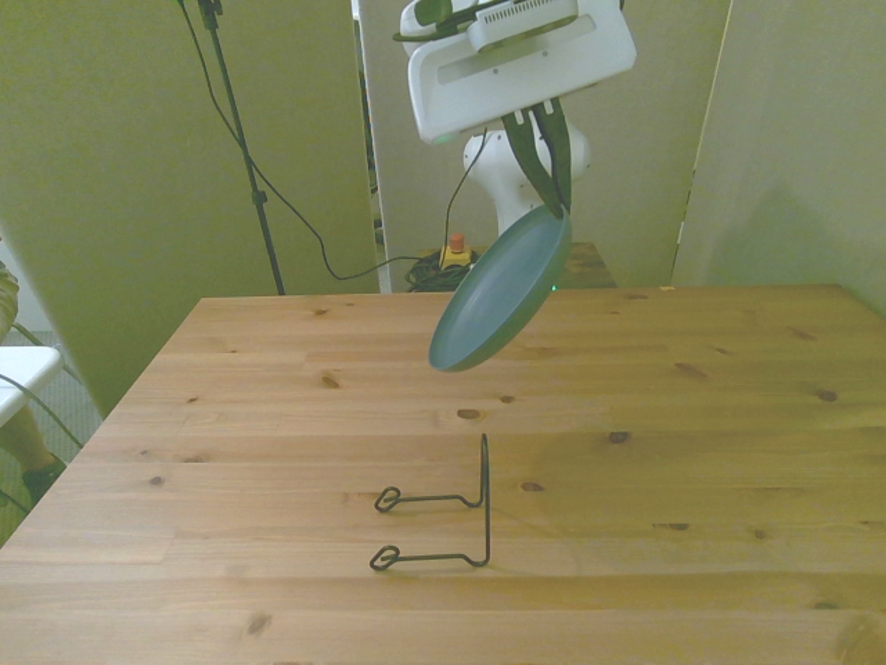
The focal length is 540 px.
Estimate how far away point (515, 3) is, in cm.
43.9
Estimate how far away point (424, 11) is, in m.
0.435
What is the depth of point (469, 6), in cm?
43.2
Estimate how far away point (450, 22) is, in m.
0.446
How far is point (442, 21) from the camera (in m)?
0.438
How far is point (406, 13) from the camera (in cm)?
43.6
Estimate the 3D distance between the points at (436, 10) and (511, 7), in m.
0.061
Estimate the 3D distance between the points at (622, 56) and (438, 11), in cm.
16.1
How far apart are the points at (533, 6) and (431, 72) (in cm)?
10.2
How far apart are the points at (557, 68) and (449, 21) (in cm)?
9.9
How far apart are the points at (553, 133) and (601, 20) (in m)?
0.098
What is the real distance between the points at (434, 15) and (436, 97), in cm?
6.1
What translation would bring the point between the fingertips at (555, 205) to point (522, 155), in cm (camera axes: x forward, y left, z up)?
-1.1, 3.2, 4.2
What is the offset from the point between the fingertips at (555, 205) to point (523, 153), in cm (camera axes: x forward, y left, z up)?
-1.9, 3.2, 4.2
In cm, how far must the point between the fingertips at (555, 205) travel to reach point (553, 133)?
6.3
